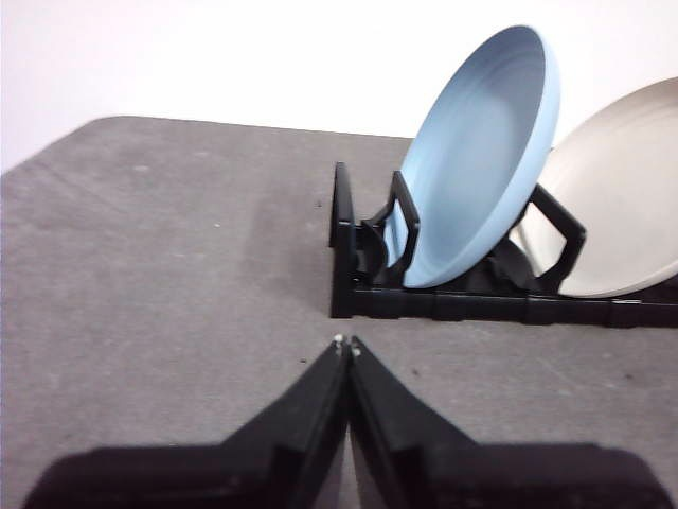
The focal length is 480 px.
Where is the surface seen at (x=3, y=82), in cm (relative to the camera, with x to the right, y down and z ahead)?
(-50.3, -25.4, 70.5)

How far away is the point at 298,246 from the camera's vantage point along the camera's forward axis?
0.44 metres

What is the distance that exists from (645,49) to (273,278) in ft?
2.22

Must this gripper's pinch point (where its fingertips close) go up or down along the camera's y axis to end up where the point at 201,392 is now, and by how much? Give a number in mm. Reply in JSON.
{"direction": "down", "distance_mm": 54}

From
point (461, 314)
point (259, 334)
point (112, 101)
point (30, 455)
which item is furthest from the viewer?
point (112, 101)

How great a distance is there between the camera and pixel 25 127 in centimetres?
73.8

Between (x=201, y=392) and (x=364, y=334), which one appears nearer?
(x=201, y=392)

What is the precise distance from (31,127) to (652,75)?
3.115ft

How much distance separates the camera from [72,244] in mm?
411

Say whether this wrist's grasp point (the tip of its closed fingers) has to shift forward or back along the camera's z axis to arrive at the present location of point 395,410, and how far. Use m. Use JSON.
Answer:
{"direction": "back", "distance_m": 0.044}

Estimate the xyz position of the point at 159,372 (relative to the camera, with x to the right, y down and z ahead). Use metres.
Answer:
(-0.114, 0.072, 0.295)

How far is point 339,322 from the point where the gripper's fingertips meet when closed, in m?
0.22

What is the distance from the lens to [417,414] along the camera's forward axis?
88 mm

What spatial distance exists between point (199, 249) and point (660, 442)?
0.36 metres

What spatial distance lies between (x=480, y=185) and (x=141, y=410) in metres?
0.27

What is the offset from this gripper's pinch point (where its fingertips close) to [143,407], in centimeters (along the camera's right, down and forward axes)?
(-11.4, 5.9, 13.9)

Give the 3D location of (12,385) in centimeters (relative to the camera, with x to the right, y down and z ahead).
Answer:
(-19.2, 7.5, 27.7)

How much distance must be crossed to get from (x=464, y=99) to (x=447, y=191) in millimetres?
79

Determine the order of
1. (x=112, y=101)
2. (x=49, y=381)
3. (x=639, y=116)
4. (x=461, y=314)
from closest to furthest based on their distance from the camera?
(x=49, y=381)
(x=461, y=314)
(x=639, y=116)
(x=112, y=101)

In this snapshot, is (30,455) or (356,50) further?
(356,50)

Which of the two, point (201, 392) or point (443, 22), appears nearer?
point (201, 392)

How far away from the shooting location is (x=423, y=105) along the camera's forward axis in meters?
0.75

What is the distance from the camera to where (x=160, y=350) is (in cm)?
31.1

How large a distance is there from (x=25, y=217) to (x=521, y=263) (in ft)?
1.45

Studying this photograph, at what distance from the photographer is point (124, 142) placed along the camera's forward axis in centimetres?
63.7

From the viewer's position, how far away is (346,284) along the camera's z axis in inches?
13.39

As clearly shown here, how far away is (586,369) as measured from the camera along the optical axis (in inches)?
12.91
